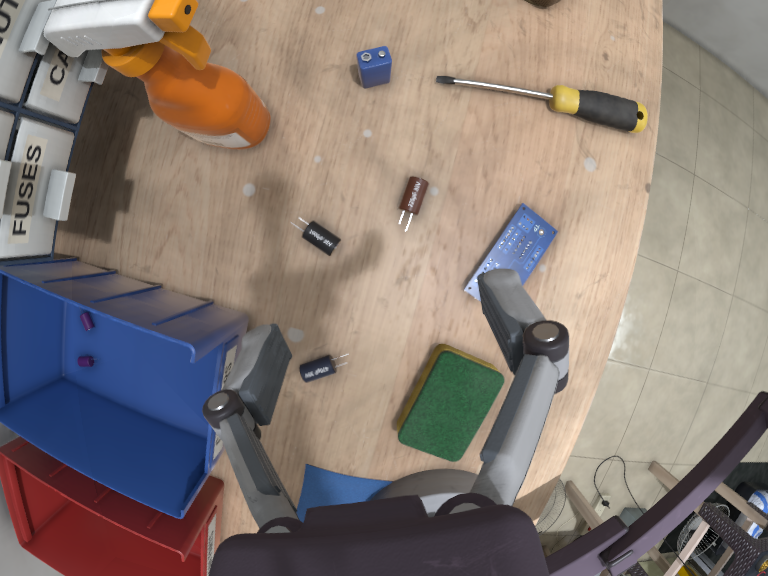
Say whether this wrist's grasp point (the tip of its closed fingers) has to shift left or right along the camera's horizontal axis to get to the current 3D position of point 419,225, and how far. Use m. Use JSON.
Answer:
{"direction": "right", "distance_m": 0.033}

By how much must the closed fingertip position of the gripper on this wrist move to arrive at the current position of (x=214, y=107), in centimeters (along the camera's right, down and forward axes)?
(-11.4, -13.7, 10.6)

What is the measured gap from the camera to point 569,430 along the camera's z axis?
14.62 inches

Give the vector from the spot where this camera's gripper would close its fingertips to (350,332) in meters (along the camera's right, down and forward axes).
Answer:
(-0.029, 0.026, 0.226)

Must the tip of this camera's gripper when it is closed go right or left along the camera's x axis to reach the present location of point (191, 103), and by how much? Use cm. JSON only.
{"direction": "left", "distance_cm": 12.5}

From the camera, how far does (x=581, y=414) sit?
369 mm

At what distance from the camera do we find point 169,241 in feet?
1.12

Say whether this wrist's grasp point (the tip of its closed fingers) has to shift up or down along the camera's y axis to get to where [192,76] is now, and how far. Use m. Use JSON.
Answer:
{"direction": "up", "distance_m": 0.147}

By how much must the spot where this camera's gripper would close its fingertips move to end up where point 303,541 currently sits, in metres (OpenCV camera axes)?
(-0.011, 0.025, -0.076)

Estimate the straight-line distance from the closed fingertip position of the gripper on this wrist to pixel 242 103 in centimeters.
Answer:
21.7

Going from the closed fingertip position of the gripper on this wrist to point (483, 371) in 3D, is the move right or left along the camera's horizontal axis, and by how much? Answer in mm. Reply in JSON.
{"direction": "right", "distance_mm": 87}

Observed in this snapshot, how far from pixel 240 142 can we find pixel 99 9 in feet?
0.64

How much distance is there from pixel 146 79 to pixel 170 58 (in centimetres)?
1.9

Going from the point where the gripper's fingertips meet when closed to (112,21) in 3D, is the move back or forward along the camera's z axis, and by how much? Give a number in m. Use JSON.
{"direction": "back", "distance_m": 0.018}

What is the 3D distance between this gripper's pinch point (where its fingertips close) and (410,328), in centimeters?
22.9

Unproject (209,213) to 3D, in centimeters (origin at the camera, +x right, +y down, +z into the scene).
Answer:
(-16.1, -6.9, 34.0)

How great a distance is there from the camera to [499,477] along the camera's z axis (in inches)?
2.63

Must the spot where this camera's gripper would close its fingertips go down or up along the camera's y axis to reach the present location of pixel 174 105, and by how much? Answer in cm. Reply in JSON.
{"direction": "up", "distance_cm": 13.6}

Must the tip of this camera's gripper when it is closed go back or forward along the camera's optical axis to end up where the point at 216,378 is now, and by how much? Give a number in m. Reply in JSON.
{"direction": "forward", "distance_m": 0.159}

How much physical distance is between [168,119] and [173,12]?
15.2 centimetres
